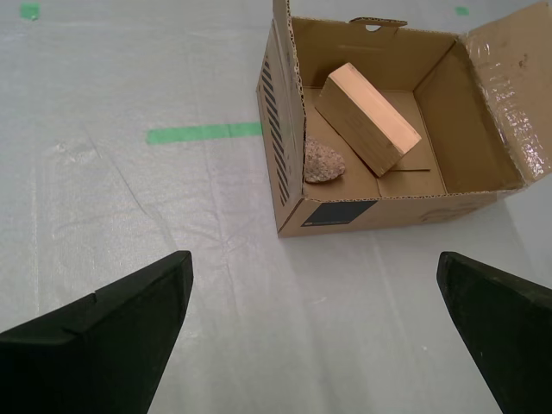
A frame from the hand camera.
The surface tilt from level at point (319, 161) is 29 degrees.
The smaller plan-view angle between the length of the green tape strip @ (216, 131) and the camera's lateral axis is 13 degrees.
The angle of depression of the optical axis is 66 degrees.
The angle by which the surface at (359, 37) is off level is 88 degrees.
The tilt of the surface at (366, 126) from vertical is 1 degree.
